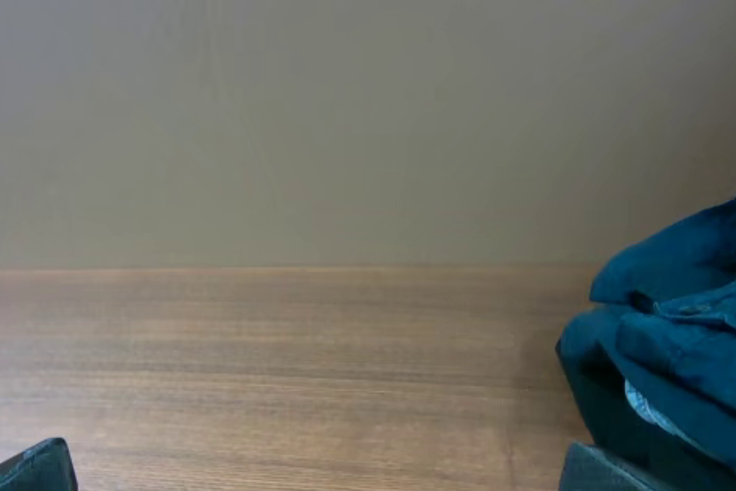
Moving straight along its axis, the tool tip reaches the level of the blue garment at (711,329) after 15.8 cm.
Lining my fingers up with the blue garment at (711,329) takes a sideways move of 19.9 cm to the right.
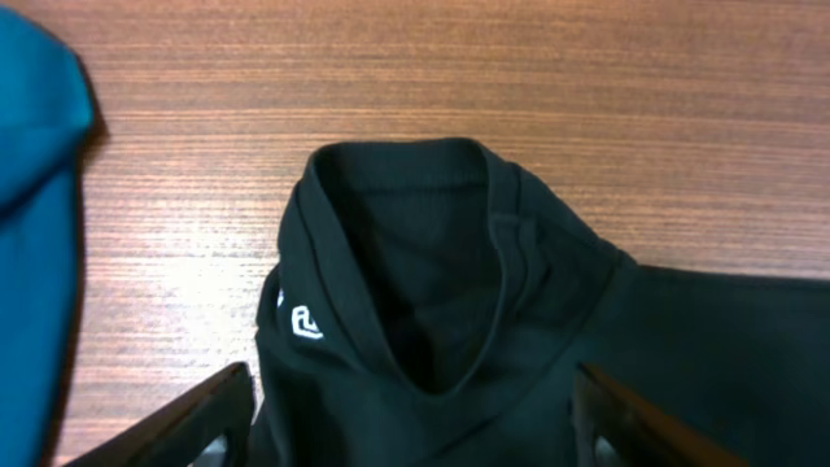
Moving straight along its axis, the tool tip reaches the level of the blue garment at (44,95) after 13.0 cm.
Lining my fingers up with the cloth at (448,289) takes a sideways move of 1.4 cm to the right.
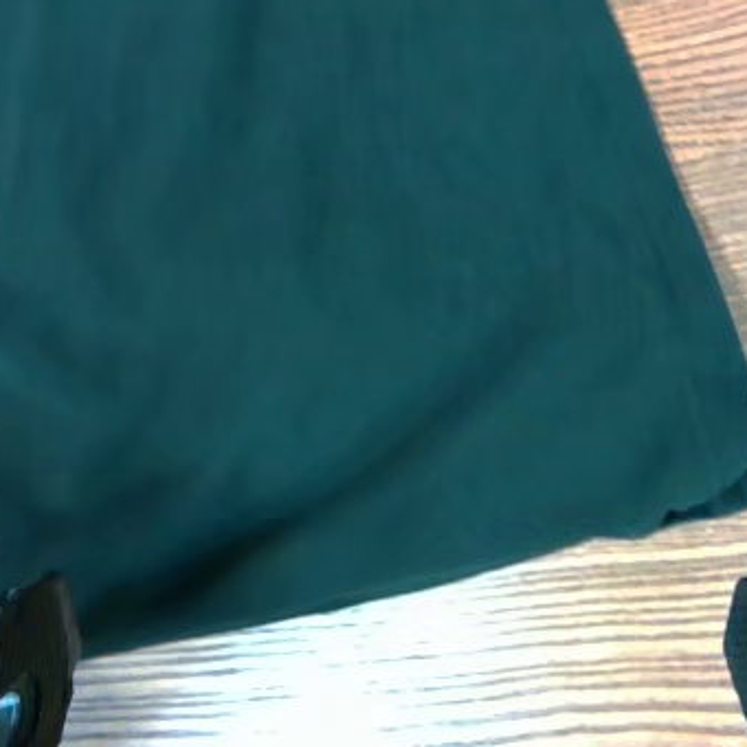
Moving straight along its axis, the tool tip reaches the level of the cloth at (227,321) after 17.4 cm.
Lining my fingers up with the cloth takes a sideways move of 7.2 cm to the left.
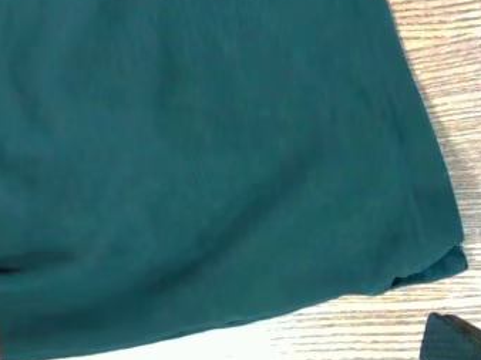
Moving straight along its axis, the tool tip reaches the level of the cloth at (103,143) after 17.4 cm.
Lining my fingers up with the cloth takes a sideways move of 6.8 cm to the left.
